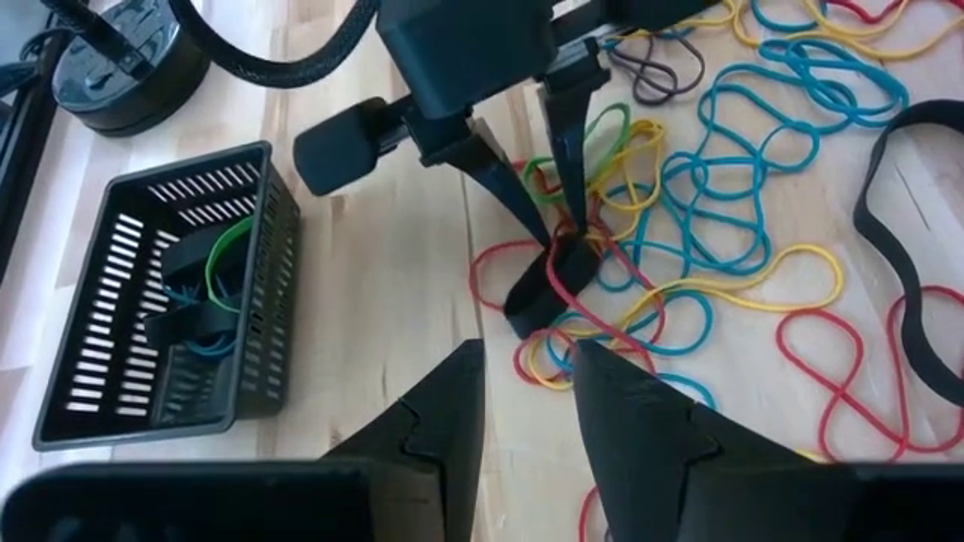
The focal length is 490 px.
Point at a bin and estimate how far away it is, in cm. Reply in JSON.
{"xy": [166, 301], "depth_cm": 29.9}
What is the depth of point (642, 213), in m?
0.250
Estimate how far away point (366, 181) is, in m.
0.306
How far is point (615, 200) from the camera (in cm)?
25.8
